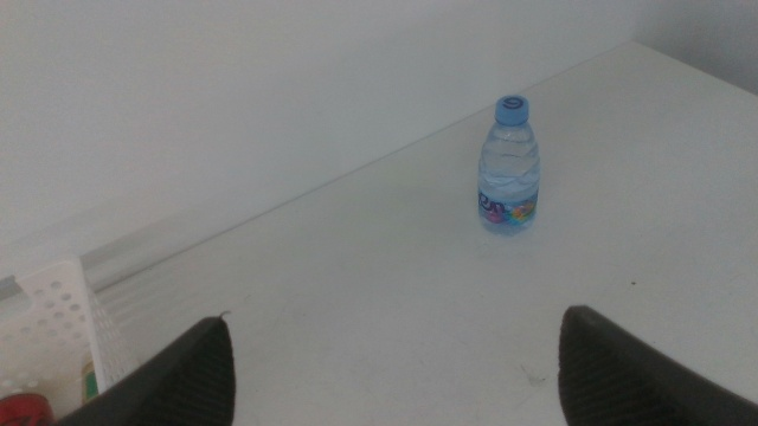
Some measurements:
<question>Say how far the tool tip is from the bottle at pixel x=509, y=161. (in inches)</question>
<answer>approx. 17.3 inches</answer>
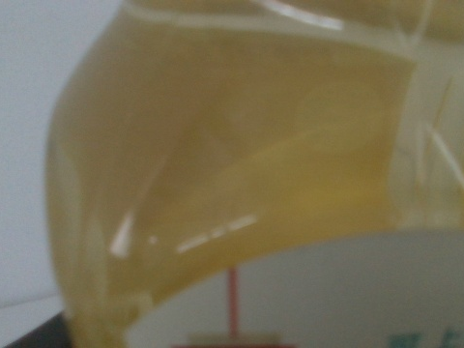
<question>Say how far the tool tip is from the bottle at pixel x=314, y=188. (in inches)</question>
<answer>approx. 5.4 inches</answer>
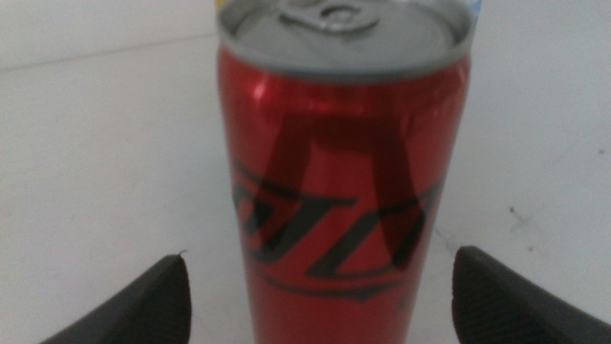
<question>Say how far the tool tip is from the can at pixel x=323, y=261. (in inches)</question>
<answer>approx. 4.3 inches</answer>
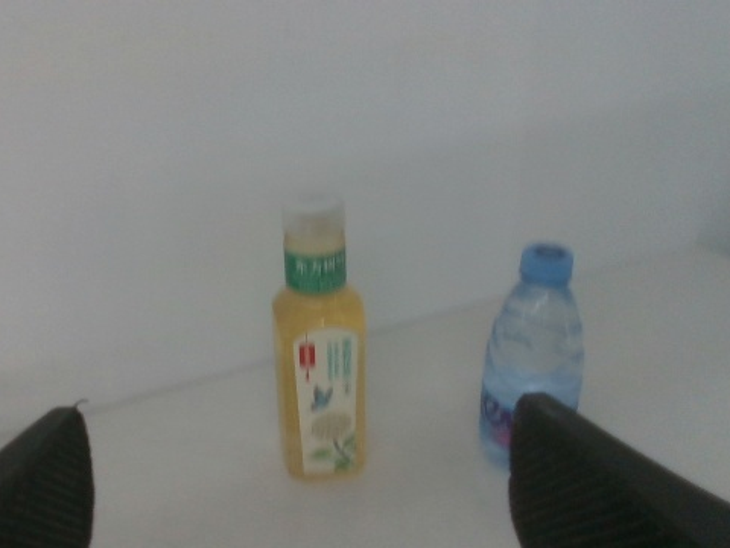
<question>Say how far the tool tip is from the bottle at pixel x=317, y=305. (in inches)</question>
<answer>approx. 12.6 inches</answer>
